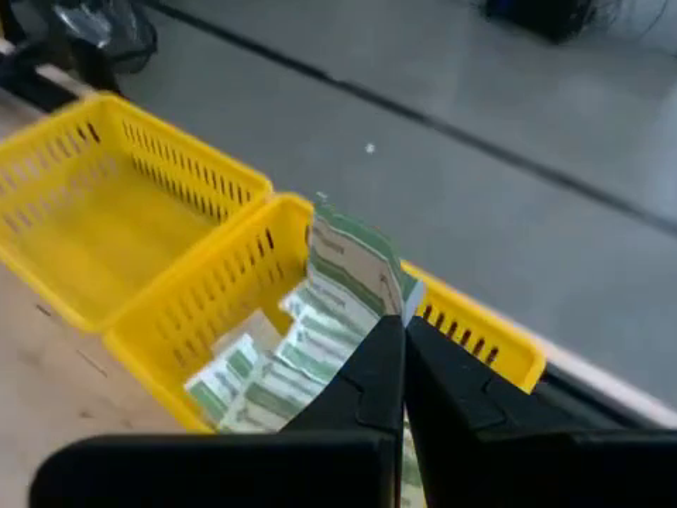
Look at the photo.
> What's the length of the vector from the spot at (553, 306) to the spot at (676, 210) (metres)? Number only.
0.685
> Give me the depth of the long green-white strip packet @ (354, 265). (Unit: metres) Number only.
0.116
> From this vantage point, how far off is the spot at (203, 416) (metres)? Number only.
0.180
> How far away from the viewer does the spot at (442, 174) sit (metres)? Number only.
1.618
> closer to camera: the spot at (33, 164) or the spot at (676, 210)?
spot at (33, 164)
